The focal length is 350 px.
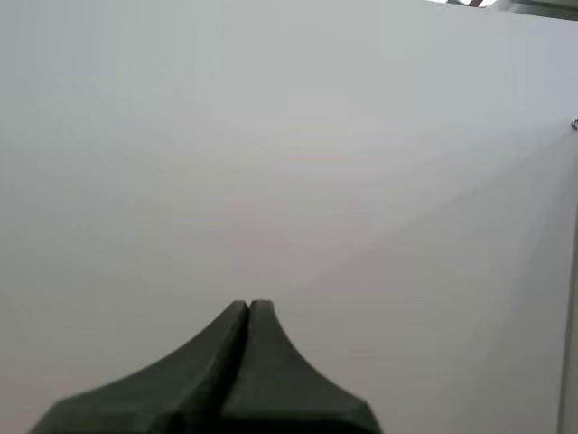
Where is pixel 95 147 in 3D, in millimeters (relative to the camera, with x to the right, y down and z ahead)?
(-278, -103, 493)

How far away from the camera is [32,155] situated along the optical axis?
1.612 ft

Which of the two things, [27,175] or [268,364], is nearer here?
[268,364]

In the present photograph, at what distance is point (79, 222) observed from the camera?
0.49 m

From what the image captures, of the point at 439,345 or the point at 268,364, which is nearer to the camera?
the point at 268,364

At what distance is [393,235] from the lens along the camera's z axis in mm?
502

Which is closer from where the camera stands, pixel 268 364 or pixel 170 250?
pixel 268 364

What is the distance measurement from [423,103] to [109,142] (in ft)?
1.49

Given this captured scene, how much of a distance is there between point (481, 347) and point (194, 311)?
414 millimetres

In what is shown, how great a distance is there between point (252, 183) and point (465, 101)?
33.4cm

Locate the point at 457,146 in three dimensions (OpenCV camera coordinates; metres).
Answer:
(0.242, -0.109, 0.508)

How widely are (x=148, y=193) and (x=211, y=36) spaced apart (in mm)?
247

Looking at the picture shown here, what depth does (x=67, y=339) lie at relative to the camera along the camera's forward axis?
19.27 inches

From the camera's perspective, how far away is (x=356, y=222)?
501 mm

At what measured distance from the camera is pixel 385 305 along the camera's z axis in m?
0.50

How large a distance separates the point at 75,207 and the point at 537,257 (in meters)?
0.67

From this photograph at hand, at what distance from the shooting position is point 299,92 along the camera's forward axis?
0.51 metres

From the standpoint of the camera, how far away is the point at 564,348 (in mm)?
501

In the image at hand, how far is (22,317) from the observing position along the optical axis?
1.605 feet

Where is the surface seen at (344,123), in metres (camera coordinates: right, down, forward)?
(0.077, -0.140, 0.505)

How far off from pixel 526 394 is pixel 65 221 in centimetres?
70.3
